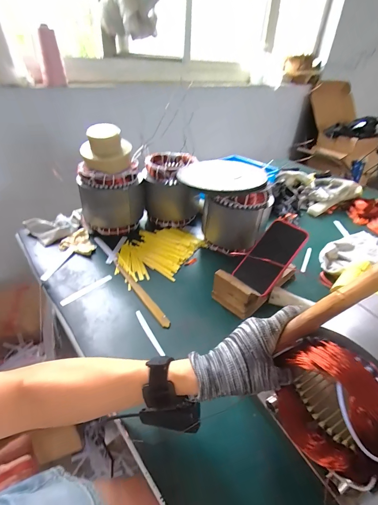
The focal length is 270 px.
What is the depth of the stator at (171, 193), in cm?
75.5
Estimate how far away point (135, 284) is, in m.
0.585
